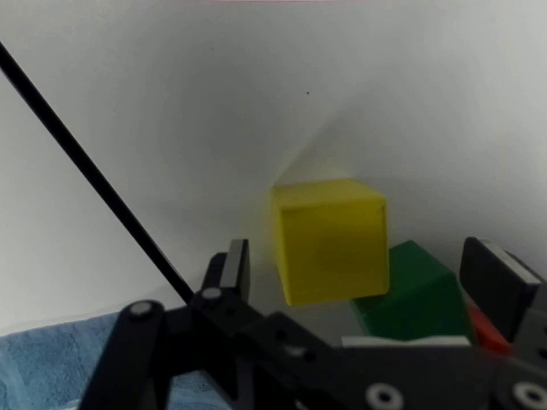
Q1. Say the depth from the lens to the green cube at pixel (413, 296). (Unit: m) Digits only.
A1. 0.190

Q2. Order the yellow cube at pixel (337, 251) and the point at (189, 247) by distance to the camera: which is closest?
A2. yellow cube at pixel (337, 251)

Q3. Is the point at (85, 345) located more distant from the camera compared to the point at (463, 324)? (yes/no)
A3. Yes.

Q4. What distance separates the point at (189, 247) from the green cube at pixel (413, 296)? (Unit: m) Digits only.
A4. 0.123

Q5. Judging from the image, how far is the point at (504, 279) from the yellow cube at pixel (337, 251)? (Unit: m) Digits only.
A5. 0.068

